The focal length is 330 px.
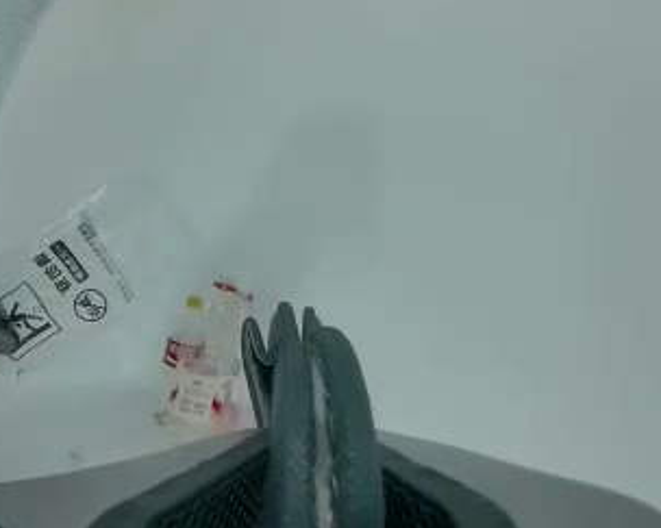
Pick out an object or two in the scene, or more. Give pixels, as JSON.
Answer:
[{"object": "slippers", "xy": [316, 455]}]

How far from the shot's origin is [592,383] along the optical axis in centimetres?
32.9

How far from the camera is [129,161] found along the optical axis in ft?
2.19

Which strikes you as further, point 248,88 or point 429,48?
point 248,88

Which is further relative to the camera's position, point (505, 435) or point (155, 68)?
point (155, 68)

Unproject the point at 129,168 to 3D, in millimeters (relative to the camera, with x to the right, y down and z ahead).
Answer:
(-459, -222, 664)

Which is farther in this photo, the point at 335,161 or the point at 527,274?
the point at 335,161

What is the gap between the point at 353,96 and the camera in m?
0.51

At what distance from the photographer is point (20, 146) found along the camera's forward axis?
80.3 centimetres

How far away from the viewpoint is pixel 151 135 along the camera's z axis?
0.66 metres

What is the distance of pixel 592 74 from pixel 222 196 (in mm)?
628

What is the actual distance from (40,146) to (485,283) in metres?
1.21

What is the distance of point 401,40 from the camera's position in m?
0.49

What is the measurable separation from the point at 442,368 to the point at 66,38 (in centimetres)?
152.4

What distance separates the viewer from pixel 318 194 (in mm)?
506

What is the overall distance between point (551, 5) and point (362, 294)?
56.0 centimetres

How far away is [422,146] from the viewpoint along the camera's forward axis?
0.45m

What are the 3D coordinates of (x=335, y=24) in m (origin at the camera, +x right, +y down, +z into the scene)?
(0.014, -0.454, 0.546)
